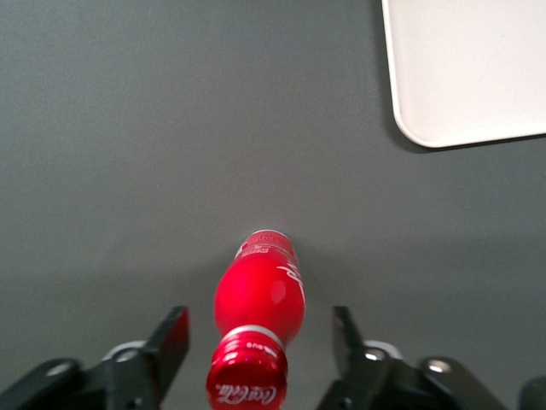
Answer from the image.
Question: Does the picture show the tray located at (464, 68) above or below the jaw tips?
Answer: above

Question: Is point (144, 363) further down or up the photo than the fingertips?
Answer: down

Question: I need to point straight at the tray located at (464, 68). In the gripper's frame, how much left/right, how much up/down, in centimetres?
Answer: 16.8 right, then 15.2 up

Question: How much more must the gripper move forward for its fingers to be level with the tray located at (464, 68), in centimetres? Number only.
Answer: 14.2

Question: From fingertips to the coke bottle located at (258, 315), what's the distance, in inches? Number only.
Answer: 0.5

